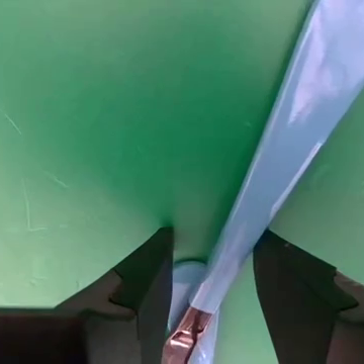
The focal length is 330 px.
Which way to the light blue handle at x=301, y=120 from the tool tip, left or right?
Right
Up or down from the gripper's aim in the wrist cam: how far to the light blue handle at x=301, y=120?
Up by 1.6 in
